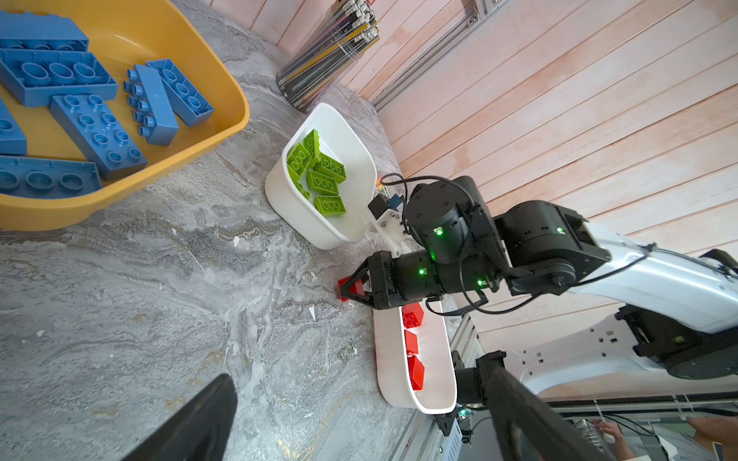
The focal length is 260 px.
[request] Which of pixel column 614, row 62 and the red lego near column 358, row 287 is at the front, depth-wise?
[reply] The nearer one is the red lego near column 358, row 287.
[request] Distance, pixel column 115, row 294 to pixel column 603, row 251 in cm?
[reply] Roughly 43.2 cm.
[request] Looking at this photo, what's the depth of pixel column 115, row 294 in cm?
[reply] Somewhere near 20.9 cm.
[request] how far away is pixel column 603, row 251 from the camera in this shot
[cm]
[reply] Looks like 24.4 cm.
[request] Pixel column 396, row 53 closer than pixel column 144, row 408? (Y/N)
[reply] N
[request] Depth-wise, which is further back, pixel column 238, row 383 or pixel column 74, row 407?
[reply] Pixel column 238, row 383, it's more distant.
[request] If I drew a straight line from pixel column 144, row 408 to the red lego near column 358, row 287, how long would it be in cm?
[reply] Just about 26.0 cm.
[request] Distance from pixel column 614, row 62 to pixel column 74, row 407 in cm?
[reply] Around 102.7 cm, point to point.
